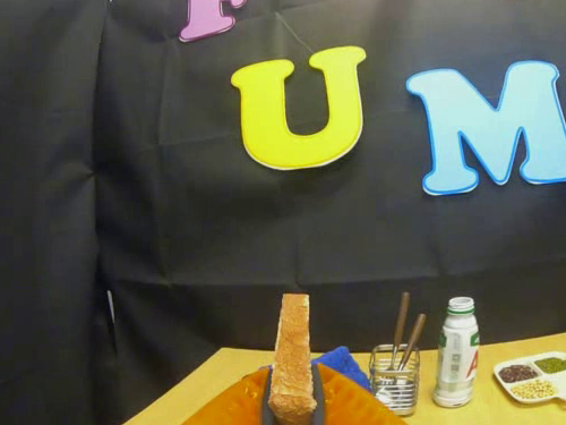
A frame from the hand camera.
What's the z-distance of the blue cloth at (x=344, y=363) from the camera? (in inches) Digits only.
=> 20.9
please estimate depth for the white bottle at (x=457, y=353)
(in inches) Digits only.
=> 17.4
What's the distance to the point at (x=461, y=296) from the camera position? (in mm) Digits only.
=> 663
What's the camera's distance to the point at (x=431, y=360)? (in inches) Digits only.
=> 24.8
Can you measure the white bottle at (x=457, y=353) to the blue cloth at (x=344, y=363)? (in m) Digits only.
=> 0.178
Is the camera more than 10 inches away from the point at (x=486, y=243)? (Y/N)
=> Y
